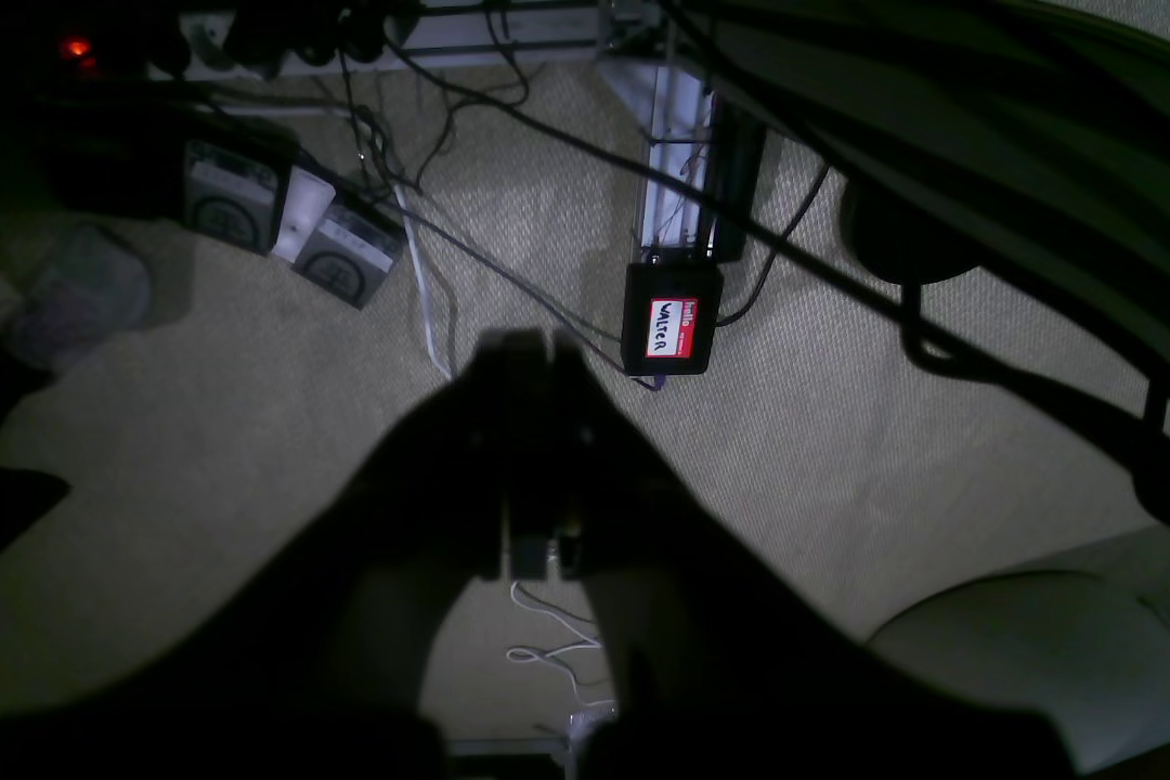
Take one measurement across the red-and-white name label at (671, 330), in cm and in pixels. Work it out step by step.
Real span ≈ 6.8 cm
Edge pixels: (669, 358), (675, 298)
Span in pixels = sqrt((675 - 669)^2 + (358 - 298)^2) = 60 px
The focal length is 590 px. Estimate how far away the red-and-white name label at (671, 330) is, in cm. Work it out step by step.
Distance from the camera = focal length * real span / span in pixels = 590 * 6.8 / 60 = 66.9 cm
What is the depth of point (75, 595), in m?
1.020
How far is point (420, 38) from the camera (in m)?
0.473
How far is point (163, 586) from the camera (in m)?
0.996
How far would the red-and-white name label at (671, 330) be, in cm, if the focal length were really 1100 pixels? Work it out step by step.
Distance from the camera = focal length * real span / span in pixels = 1100 * 6.8 / 60 = 124.7 cm
